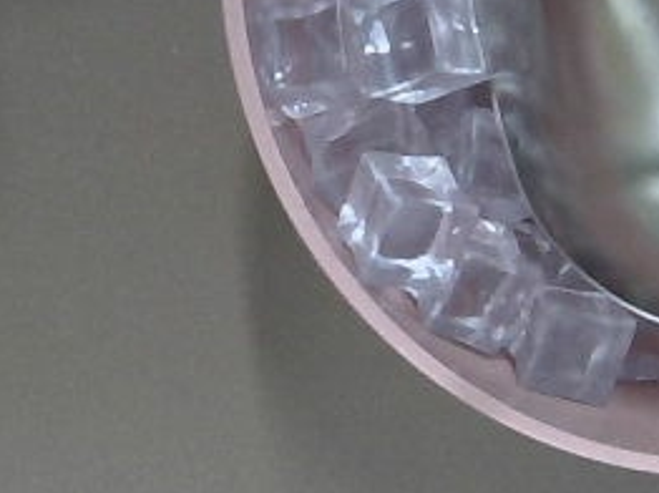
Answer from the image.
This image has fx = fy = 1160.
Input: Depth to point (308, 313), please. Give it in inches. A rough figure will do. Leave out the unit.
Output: 12
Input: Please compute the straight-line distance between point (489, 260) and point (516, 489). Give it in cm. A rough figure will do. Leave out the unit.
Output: 10
